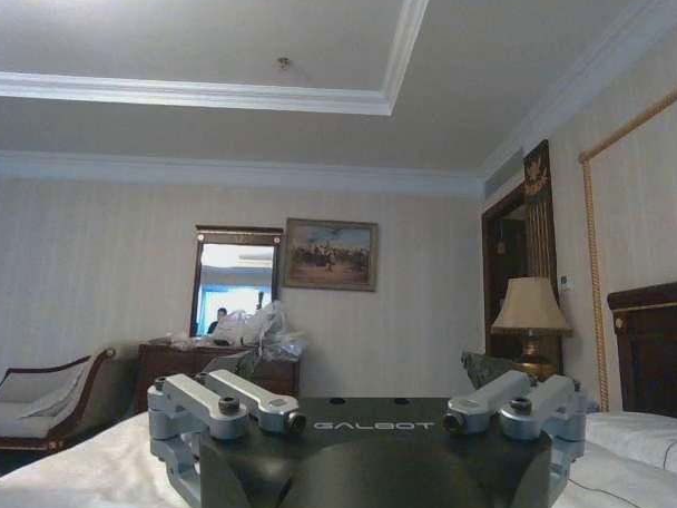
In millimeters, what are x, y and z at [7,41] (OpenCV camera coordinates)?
(-1940, -1244, 2545)

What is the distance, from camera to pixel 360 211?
3936 millimetres

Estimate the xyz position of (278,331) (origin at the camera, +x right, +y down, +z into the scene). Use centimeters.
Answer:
(-44.3, 57.7, 324.3)

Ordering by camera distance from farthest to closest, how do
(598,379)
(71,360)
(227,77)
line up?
(71,360) → (227,77) → (598,379)

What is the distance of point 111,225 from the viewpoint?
3795mm

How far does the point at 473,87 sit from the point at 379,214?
1481mm

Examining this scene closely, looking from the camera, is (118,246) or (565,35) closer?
(565,35)

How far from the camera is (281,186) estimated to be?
3942 millimetres

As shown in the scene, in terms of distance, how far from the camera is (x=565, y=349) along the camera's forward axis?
2.524 m

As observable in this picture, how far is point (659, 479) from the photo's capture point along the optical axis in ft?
2.711

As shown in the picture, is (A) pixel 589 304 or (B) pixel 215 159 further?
(B) pixel 215 159

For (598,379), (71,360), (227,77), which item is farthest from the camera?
(71,360)

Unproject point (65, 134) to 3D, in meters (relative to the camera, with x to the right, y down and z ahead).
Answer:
(-2.172, -0.952, 3.442)

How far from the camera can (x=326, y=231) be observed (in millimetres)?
3876

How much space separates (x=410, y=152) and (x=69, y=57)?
2.476 m

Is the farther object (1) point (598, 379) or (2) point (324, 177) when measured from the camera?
(2) point (324, 177)

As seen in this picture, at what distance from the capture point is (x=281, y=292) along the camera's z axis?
12.299 feet

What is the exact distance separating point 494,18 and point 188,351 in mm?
2801

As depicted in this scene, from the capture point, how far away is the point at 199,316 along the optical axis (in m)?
3.619

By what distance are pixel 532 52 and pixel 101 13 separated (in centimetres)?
232.6

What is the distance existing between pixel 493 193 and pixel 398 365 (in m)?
1.691

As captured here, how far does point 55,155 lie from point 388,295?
124.95 inches

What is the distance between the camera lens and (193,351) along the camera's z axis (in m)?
3.126
